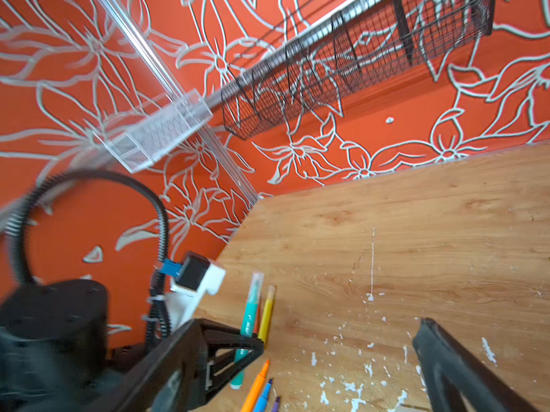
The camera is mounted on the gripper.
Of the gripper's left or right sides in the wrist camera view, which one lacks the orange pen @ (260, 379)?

right

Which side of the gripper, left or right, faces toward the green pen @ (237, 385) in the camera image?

left

